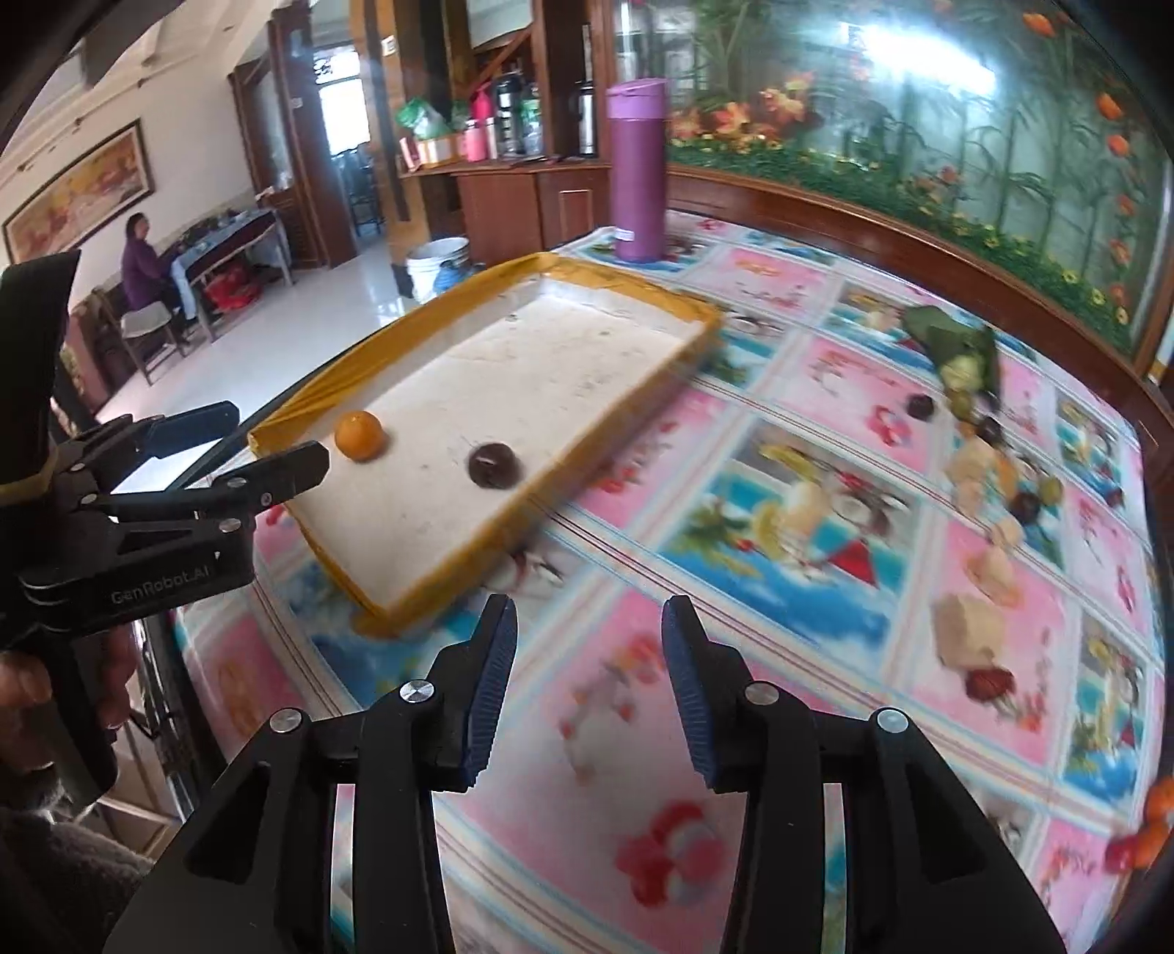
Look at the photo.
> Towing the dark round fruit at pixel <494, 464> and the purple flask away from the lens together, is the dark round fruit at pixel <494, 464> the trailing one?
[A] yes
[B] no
A
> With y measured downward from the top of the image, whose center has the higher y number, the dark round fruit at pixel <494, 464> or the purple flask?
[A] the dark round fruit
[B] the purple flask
A
